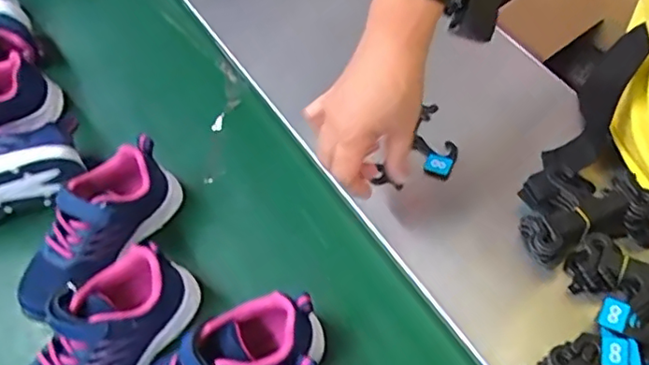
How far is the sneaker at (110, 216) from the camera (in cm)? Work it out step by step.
Edge pixels: (18, 302), (178, 179)
Actual size across the line of sight ~ 17.5 cm
Size in the image = sqrt((178 - 18)**2 + (302 - 179)**2) = 202 px
Focal length ~ 580 px
Distance from the camera = focal length * actual size / size in the image = 580 * 17.5 / 202 = 50.2 cm
